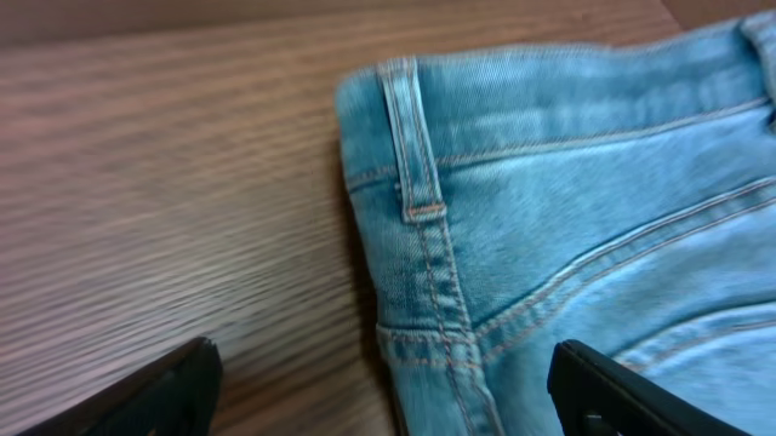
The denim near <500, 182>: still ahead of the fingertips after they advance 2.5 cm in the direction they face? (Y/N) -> Y
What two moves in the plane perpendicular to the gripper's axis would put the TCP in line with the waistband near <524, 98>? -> Right 4.5 cm / up 5.3 cm
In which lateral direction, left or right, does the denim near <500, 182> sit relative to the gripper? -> Right
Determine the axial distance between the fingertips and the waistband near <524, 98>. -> 6.0 cm
